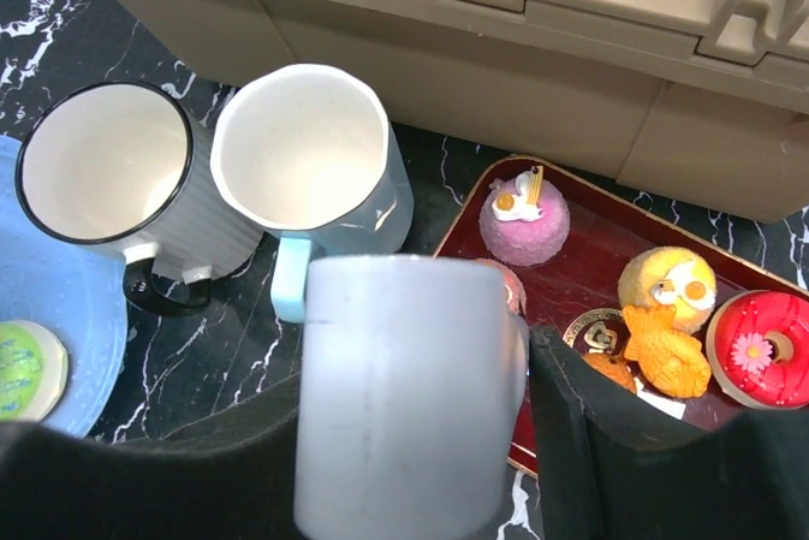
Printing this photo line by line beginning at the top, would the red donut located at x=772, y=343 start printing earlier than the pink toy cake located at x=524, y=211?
No.
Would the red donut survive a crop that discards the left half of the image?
Yes.
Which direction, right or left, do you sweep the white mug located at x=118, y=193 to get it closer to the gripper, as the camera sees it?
Right.
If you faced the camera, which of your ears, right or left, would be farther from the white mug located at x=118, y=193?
Left.
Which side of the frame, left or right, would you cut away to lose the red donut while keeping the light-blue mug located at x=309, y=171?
Right.
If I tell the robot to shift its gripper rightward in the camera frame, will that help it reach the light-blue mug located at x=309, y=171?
No.
